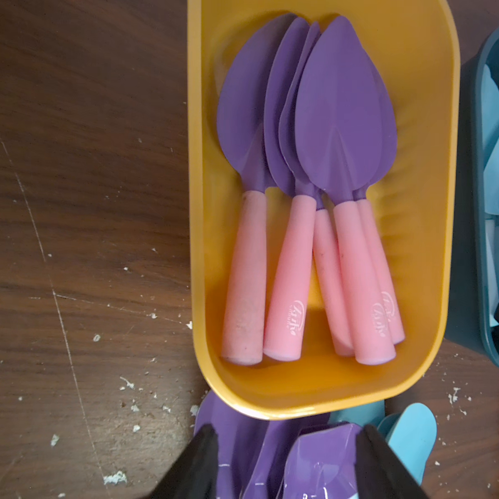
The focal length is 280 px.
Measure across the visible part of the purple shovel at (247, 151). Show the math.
Actual span ≈ 19.1 cm
Opposite edges: (227, 359), (260, 29)
Span in pixels = √((260 - 227)² + (359 - 29)²) = 332 px
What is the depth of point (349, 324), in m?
0.191
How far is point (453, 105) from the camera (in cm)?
18.4
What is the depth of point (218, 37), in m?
0.179
